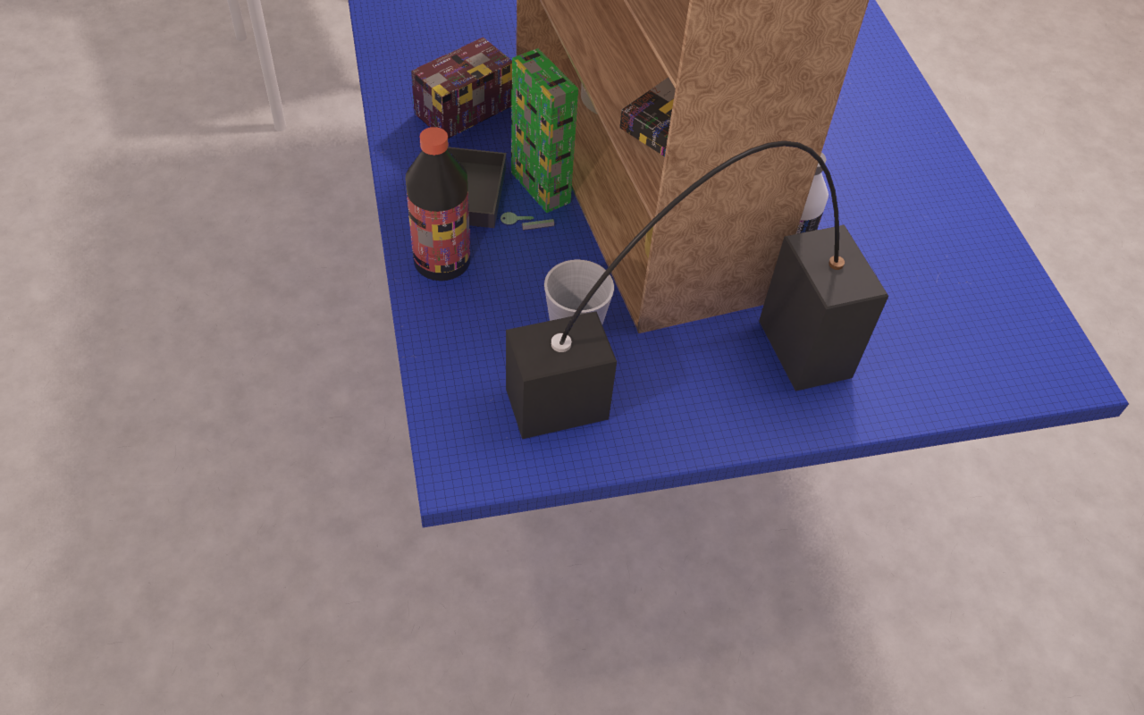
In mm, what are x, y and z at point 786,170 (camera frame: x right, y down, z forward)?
(223, -195, 1114)

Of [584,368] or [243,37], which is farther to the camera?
[243,37]

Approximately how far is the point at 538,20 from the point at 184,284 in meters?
1.171

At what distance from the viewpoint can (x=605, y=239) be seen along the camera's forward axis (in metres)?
1.344

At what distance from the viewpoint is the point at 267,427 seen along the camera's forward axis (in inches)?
82.35

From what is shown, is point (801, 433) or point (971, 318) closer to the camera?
point (801, 433)

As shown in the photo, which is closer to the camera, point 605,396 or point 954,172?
point 605,396

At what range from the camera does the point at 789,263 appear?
3.823 feet

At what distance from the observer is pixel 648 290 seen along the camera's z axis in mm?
1201

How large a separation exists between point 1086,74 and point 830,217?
1.939 metres

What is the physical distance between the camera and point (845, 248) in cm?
115.6

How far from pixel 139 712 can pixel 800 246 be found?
132.4 centimetres

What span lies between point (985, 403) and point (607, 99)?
55.7 cm

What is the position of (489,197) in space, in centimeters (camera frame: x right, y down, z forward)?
(-10.7, -20.7, 138.2)

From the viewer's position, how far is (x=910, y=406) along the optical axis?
1218 millimetres

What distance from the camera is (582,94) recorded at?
1.497m

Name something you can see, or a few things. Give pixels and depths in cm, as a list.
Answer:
- bottle (438,209): 119.9 cm

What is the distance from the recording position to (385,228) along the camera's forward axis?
1343 mm
